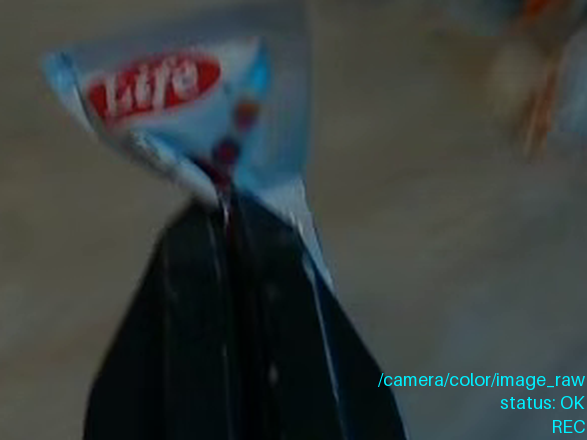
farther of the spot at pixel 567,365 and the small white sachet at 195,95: The spot at pixel 567,365.
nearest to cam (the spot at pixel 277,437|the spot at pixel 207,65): The spot at pixel 277,437.
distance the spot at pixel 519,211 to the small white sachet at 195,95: 361 mm.
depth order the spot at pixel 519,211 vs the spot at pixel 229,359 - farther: The spot at pixel 519,211.
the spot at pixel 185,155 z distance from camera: 112 mm.
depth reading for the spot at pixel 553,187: 502 mm.
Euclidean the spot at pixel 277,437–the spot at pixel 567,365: 311 mm.
